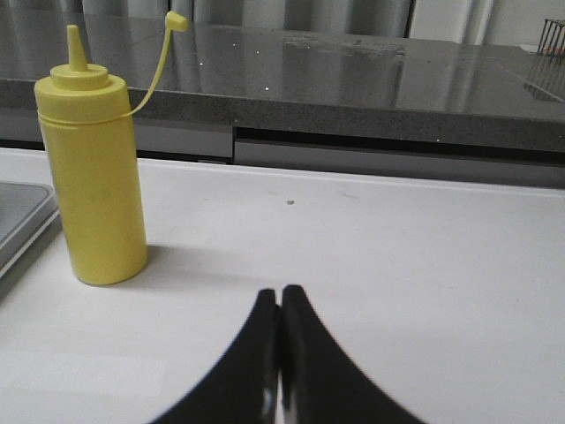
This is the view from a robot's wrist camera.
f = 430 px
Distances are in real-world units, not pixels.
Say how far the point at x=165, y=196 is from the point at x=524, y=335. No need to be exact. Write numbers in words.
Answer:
Thirty-eight centimetres.
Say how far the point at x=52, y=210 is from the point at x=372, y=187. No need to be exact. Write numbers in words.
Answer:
Thirty-seven centimetres.
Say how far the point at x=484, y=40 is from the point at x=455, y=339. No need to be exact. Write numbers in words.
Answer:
Ninety-three centimetres.
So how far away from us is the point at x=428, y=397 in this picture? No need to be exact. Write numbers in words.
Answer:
Twenty-nine centimetres.
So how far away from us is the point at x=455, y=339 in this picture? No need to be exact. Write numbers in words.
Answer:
Thirty-four centimetres.
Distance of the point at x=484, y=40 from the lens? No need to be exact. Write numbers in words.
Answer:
One hundred five centimetres.
